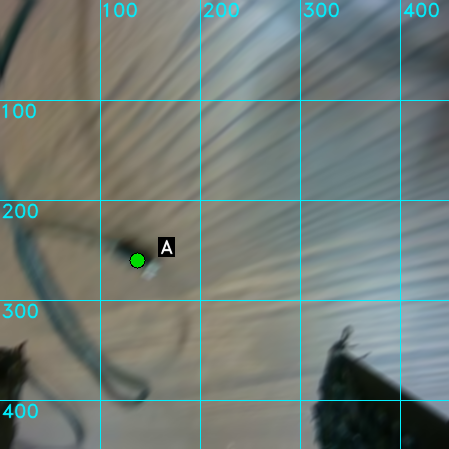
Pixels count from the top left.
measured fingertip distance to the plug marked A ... 0.164 metres
